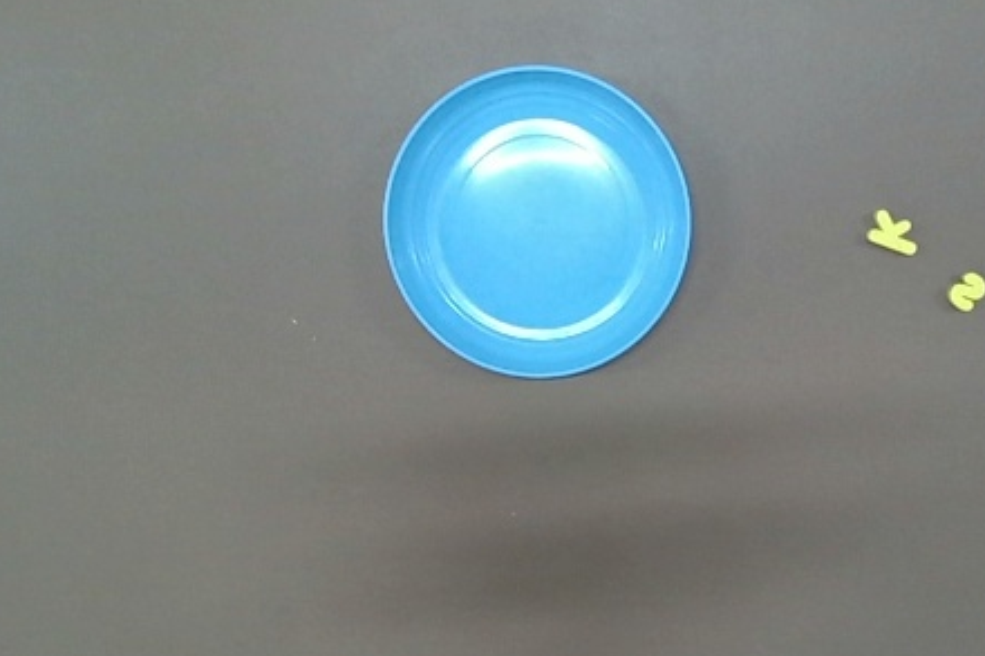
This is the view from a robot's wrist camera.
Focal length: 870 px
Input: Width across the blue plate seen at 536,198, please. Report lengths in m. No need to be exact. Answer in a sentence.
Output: The width of the blue plate seen at 536,198 is 0.20 meters.
